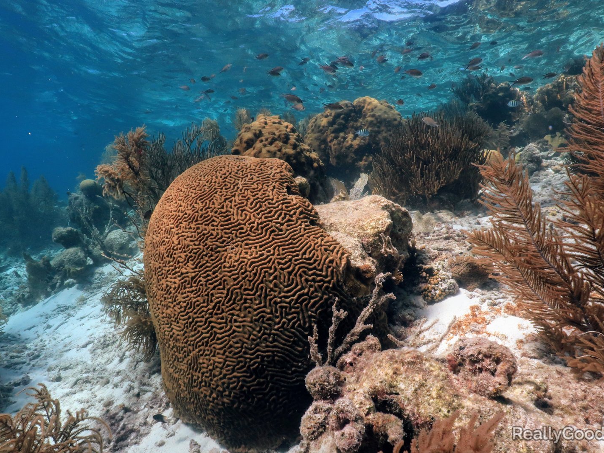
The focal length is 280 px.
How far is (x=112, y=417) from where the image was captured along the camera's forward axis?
5.02 meters

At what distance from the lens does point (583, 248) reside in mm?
2398

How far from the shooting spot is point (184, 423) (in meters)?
4.42

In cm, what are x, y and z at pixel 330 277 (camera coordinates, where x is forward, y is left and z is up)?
(342, -35, -62)

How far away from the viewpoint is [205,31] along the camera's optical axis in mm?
22365

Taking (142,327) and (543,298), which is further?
(142,327)

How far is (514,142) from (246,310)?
1371cm

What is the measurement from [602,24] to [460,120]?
2642cm

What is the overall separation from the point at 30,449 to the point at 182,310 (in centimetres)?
176

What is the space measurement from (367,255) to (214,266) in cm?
207

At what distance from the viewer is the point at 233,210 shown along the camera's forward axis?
4.14m

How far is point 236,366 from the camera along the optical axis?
3294 mm

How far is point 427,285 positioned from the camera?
171 inches

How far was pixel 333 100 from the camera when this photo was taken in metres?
34.4

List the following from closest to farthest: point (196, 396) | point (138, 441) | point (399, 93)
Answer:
point (196, 396) → point (138, 441) → point (399, 93)

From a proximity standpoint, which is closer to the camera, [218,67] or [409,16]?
[409,16]

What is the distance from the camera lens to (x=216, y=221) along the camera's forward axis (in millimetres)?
4069

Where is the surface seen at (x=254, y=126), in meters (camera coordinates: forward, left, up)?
(7.14, 1.17, 2.51)

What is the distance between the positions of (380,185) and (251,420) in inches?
253

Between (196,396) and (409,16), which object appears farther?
(409,16)

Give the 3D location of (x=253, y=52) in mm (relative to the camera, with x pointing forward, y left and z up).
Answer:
(25362, 4291, 15601)

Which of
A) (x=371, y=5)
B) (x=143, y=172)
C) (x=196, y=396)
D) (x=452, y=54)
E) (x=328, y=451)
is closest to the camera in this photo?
(x=328, y=451)

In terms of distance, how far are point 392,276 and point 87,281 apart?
13082 mm
